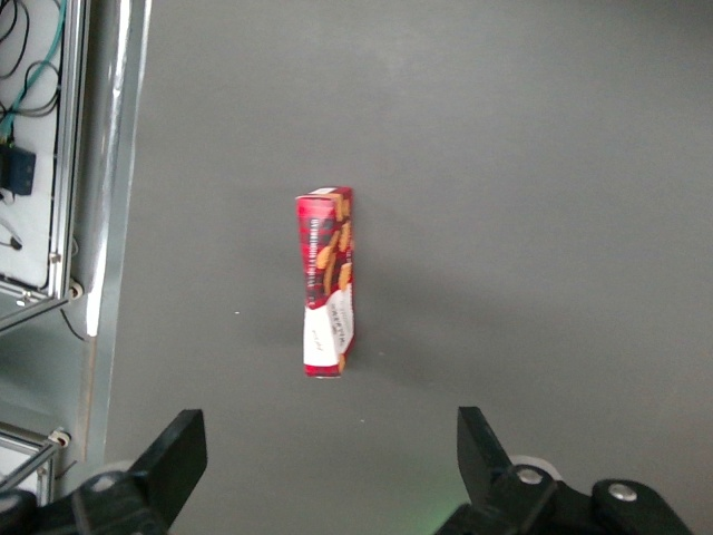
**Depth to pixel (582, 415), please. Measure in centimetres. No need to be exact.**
about 59 centimetres

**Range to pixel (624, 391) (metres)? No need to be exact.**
about 0.57 metres

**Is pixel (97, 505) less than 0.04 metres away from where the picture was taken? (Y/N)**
N

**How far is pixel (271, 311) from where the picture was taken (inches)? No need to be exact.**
about 24 inches

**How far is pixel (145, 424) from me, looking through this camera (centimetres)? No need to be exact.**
about 70 centimetres

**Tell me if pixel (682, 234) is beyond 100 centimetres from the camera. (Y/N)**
N

